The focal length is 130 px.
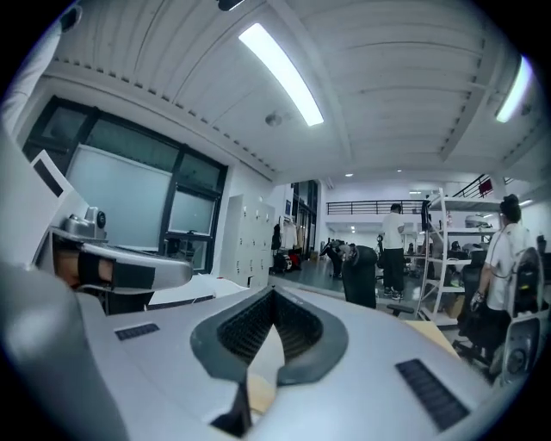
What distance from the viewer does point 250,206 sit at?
6.832 feet

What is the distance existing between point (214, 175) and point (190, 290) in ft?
6.949

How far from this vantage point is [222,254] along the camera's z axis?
205.0 cm

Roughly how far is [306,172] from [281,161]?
0.592 meters

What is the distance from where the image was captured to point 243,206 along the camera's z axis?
1.952m

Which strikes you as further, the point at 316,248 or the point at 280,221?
the point at 316,248

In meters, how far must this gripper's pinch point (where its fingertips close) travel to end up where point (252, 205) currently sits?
2.063

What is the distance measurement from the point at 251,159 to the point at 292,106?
136.8 cm

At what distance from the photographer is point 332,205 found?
589.3cm

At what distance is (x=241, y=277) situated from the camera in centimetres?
194.4

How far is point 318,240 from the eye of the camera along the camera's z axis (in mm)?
5827

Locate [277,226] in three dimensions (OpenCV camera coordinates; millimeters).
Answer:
(67, 105, 3100)

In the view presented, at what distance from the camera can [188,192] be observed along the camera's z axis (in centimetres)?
191.8

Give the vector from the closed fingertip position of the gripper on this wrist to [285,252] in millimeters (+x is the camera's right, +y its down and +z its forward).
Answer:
(282, 736, 3237)

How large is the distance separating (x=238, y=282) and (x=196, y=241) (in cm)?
102.7

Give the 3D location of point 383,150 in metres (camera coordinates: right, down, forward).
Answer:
(1.867, -1.244, 1.686)

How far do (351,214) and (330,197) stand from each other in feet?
4.230

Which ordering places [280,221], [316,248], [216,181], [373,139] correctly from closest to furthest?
[373,139] < [216,181] < [280,221] < [316,248]

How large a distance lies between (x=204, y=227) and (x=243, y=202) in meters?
0.898

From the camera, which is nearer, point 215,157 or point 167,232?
point 167,232

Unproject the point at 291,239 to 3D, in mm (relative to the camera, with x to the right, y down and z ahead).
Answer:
(427, 424, 3322)

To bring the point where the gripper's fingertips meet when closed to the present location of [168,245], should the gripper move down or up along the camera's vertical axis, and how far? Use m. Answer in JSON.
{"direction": "down", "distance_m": 0.299}

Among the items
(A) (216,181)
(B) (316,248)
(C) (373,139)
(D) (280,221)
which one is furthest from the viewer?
(B) (316,248)

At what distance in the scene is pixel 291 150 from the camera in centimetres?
222.7

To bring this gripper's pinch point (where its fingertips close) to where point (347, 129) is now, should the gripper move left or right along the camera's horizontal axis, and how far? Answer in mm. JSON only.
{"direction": "right", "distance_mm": 1063}

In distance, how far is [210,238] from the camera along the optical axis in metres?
2.199
